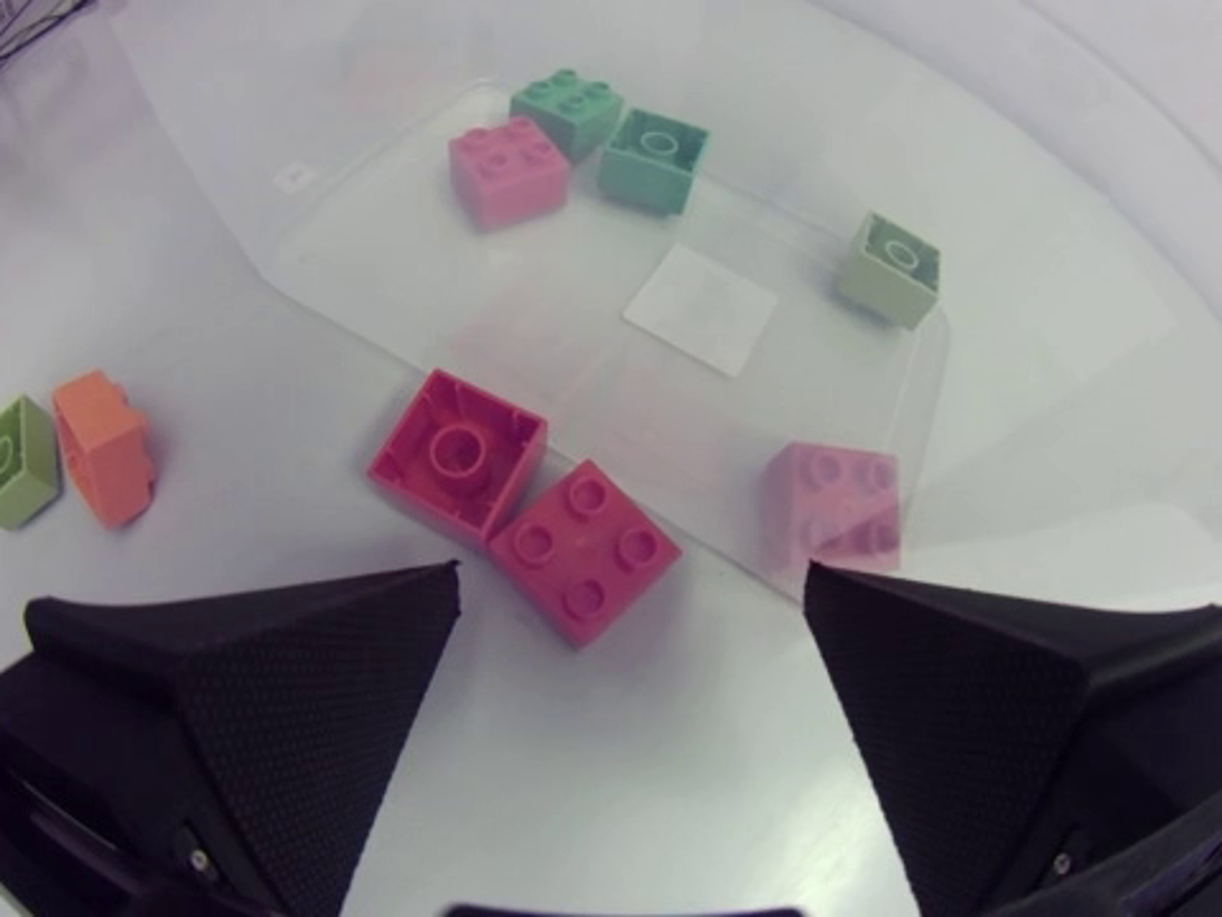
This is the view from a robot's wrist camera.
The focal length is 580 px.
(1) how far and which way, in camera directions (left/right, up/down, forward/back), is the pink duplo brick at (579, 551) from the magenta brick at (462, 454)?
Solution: Right by 30 millimetres, then down by 21 millimetres, then back by 11 millimetres.
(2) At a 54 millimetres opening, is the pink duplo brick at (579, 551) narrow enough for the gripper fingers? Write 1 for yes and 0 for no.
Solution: 1
